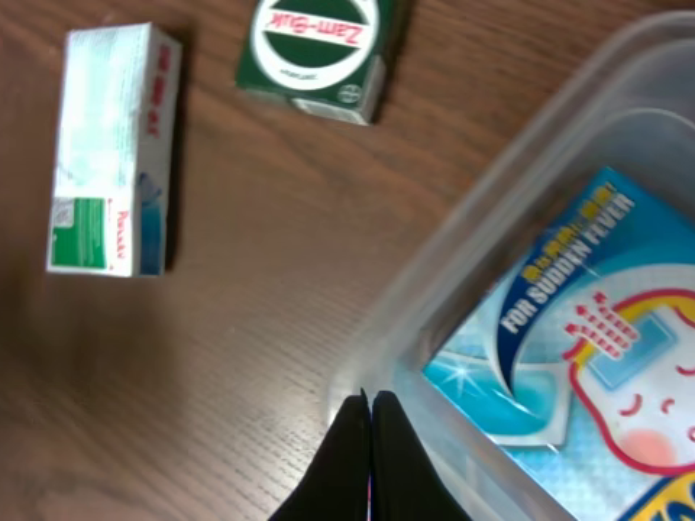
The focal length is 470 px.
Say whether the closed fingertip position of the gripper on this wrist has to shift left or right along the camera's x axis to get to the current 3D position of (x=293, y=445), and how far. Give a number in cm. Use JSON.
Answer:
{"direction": "left", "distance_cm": 2.9}

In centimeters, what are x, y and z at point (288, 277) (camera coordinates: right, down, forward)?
(-2.7, 0.8, 22.4)

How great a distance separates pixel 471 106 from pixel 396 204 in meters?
0.054

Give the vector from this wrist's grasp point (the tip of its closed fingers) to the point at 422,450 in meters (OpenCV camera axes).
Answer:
(0.007, -0.006, -0.026)

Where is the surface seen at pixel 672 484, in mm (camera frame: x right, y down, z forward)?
(107, 73, 148)

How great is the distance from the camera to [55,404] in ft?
0.841

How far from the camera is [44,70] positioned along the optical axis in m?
0.267

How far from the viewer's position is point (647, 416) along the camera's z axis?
151mm

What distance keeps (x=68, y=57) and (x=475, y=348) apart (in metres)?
0.228

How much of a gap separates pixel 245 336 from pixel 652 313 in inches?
6.71

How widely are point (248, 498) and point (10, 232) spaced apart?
0.196 m

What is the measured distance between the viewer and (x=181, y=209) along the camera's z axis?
241 millimetres

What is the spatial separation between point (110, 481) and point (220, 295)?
11.4cm

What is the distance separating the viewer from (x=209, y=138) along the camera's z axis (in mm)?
238

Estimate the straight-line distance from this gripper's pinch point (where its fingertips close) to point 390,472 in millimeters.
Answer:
32

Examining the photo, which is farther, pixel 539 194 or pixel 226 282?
pixel 226 282

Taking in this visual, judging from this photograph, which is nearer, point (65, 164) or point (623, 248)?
point (623, 248)

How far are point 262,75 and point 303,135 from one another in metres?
0.033

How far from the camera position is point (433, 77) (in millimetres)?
209

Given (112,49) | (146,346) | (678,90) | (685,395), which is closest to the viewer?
(685,395)

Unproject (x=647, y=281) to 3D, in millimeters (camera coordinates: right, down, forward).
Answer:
(101, 7, 153)

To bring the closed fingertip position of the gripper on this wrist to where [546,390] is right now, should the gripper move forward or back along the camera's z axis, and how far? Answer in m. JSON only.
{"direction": "forward", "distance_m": 0.066}

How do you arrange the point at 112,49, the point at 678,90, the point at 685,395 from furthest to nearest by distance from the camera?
the point at 112,49 → the point at 678,90 → the point at 685,395

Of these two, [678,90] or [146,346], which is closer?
[678,90]

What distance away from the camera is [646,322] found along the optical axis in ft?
0.500

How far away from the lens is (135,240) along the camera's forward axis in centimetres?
21.8

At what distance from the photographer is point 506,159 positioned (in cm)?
19.9
